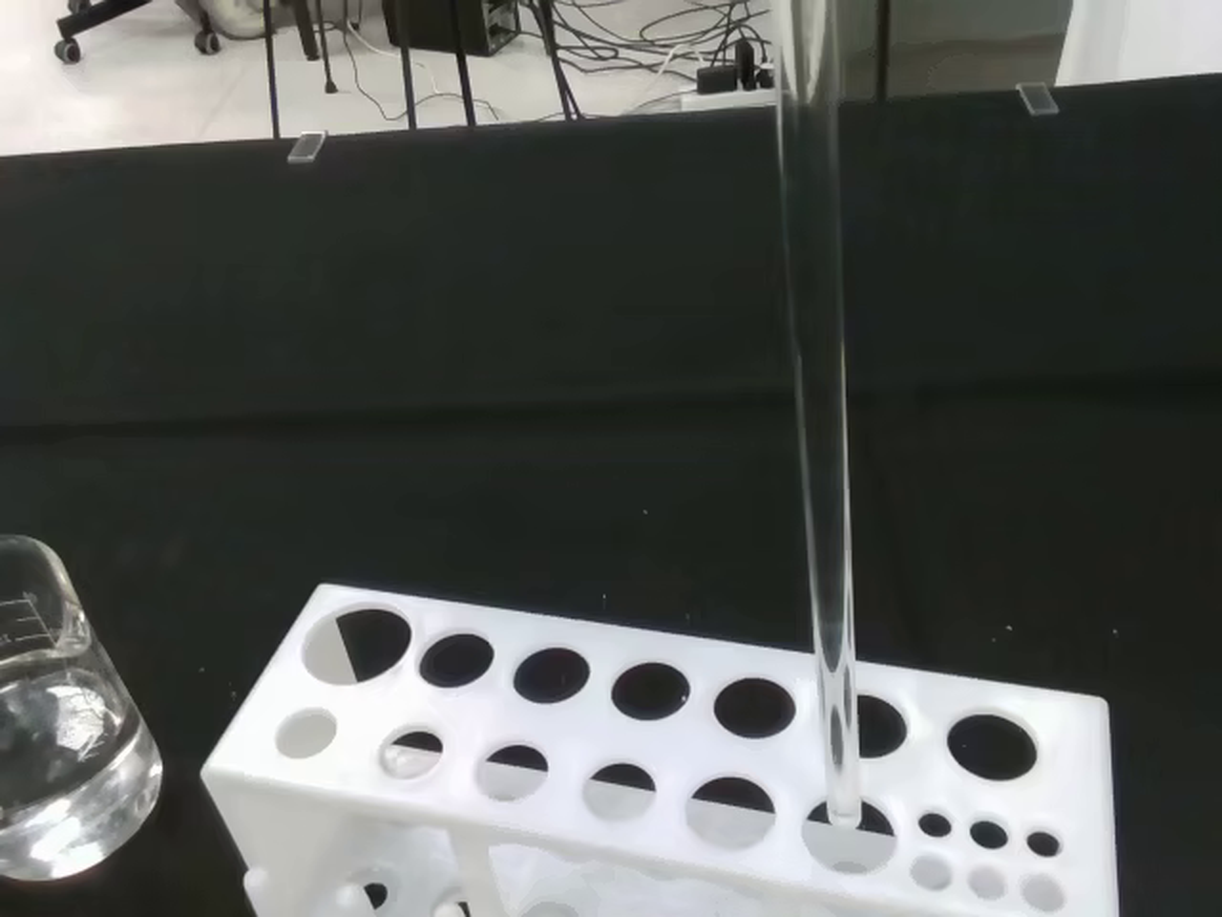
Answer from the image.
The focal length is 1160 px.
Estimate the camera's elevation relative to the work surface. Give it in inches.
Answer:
about 14 inches
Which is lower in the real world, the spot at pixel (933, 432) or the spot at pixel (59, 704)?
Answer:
the spot at pixel (933, 432)
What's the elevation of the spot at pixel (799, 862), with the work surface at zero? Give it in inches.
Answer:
about 4 inches
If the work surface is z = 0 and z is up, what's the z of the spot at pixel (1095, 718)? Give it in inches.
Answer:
about 4 inches
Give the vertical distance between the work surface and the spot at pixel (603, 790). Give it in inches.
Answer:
about 3 inches
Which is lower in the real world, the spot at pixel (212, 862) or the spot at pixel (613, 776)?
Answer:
the spot at pixel (212, 862)
